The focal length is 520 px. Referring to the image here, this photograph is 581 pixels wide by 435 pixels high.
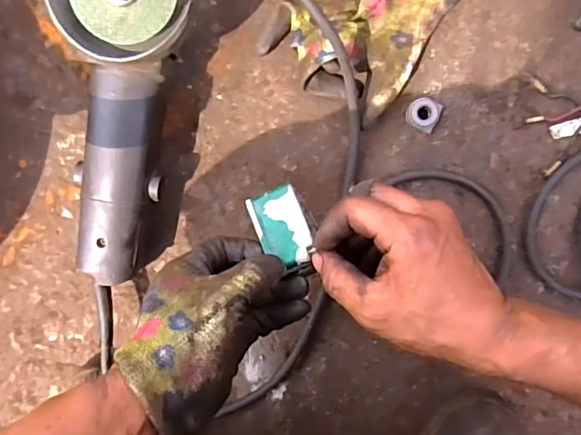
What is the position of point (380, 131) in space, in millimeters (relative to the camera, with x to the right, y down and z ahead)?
(84, -79, 486)

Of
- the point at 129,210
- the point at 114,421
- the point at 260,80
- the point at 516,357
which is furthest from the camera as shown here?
the point at 260,80

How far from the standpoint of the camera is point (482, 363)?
0.318 meters

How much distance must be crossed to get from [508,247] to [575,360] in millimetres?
197

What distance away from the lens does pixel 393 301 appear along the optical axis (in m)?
0.319

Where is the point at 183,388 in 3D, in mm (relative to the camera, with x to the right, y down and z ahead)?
(-62, 100, 300)

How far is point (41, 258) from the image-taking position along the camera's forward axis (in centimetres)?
49.4

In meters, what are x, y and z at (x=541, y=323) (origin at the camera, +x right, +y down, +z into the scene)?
(0.152, 0.064, 0.315)

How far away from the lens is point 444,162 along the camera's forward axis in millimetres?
487

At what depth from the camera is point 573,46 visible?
0.467 meters

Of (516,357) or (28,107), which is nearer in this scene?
(516,357)

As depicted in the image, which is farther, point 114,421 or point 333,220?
point 333,220

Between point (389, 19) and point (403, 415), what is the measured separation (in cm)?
37.0

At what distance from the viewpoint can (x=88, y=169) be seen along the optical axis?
0.431 metres

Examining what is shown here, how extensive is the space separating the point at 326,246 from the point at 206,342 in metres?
0.106

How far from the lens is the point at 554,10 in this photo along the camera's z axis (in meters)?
0.462

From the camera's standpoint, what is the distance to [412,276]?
0.312 meters

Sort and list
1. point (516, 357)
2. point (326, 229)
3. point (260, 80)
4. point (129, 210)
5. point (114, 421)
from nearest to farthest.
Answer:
point (114, 421) → point (516, 357) → point (326, 229) → point (129, 210) → point (260, 80)

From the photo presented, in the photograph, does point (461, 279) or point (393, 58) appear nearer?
point (461, 279)

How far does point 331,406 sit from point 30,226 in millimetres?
338

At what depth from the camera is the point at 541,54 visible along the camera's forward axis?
1.533 feet

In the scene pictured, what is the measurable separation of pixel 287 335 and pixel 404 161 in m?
0.200

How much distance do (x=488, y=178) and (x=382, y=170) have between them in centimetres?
9.6
